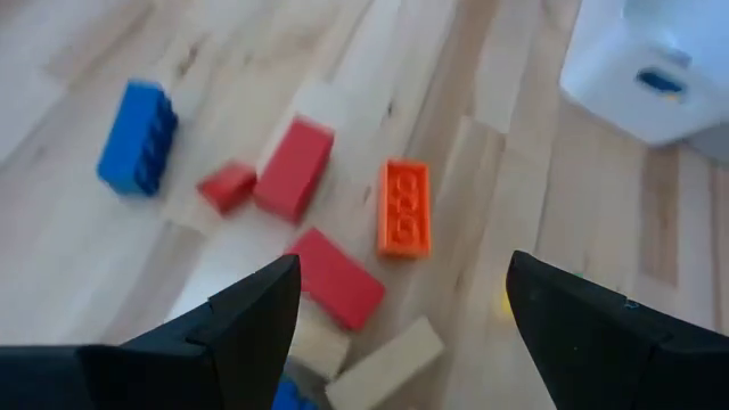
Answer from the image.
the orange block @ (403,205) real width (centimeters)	3.5
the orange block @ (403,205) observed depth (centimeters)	25.7
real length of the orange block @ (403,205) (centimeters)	6.8
